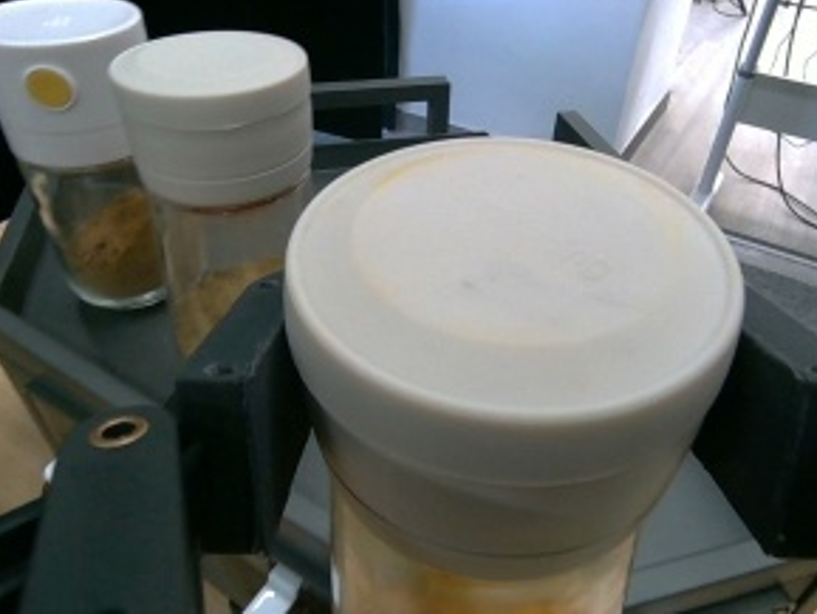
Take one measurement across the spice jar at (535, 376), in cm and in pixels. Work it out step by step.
Physical size ≈ 4.6 cm
Endpoints: (303, 376), (725, 376)
Size in pixels = 725 - 303 = 422 px
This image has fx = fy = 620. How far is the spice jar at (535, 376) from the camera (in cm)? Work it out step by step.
Depth = focal length × physical size / size in pixels = 620 × 4.6 / 422 = 6.8 cm
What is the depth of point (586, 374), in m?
0.061
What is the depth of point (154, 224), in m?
0.187
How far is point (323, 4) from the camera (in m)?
1.288
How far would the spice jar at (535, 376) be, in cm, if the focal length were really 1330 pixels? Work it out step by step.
Depth = focal length × physical size / size in pixels = 1330 × 4.6 / 422 = 14.5 cm
